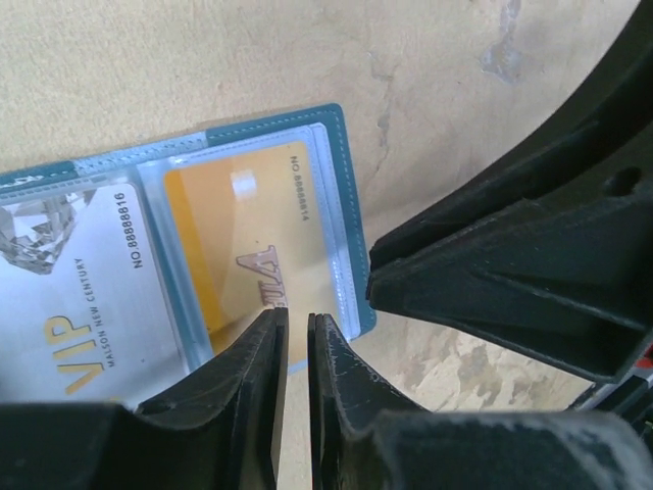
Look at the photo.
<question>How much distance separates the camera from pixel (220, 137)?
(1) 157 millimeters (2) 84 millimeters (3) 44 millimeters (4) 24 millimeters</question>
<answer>1</answer>
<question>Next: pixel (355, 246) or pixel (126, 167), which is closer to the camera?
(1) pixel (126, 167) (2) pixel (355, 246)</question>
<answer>1</answer>
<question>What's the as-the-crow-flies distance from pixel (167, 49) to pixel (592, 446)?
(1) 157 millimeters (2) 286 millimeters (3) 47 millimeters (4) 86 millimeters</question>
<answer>1</answer>
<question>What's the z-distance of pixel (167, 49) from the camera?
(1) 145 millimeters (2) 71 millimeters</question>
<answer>1</answer>
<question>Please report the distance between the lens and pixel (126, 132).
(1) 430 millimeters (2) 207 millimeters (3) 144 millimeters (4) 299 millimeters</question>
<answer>3</answer>
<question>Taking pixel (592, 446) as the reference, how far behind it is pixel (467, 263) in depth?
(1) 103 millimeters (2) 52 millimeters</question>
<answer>1</answer>
